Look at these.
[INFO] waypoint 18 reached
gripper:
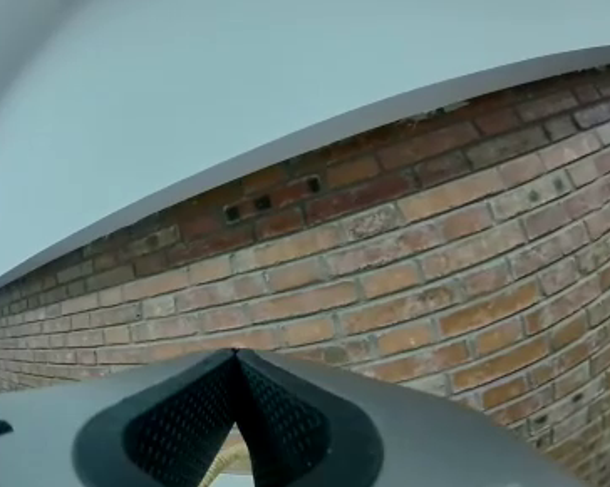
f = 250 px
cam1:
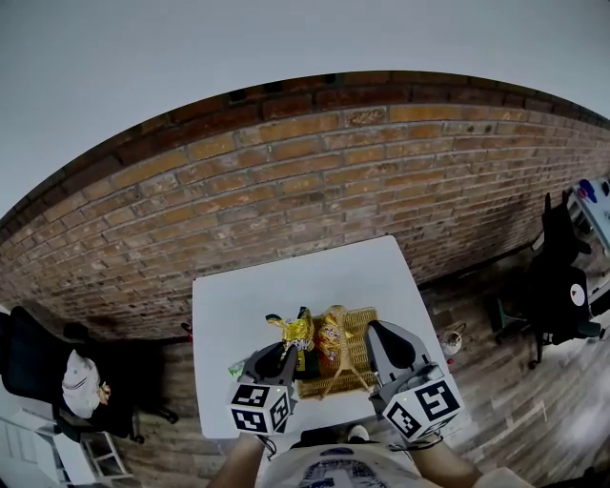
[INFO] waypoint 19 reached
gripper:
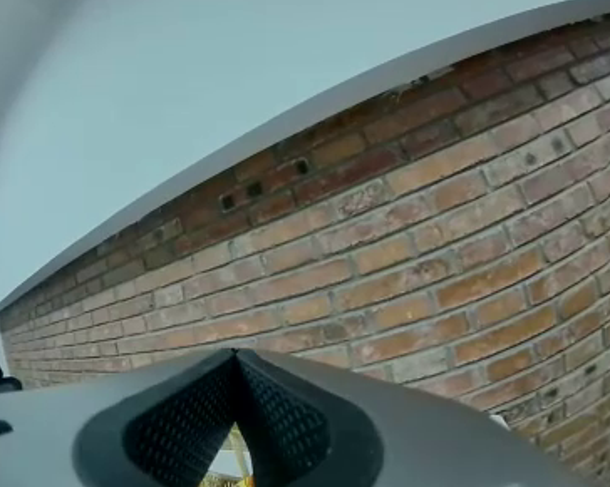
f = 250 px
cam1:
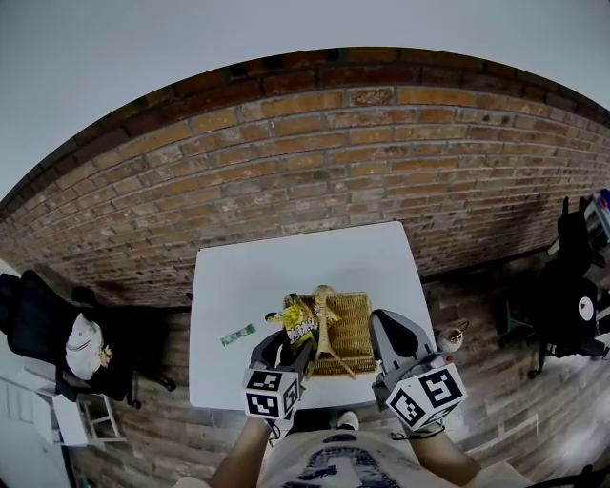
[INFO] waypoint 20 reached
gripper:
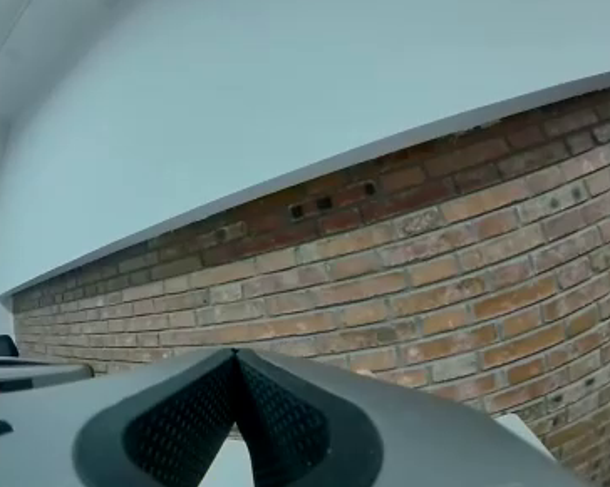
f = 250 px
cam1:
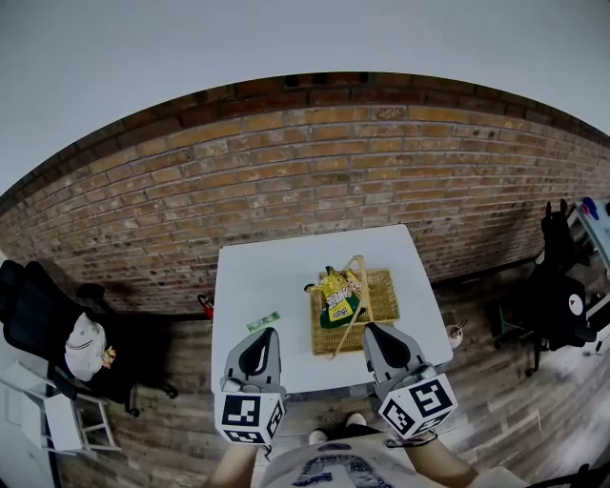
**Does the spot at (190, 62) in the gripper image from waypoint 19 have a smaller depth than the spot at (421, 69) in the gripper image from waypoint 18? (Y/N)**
N

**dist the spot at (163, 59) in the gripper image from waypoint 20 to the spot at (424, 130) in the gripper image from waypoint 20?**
89.4 centimetres

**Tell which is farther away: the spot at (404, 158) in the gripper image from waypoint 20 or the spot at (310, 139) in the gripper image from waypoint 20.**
the spot at (404, 158) in the gripper image from waypoint 20

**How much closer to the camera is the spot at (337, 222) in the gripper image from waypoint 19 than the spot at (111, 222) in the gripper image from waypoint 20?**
14.7 centimetres

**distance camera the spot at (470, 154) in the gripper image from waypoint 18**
50.0 centimetres

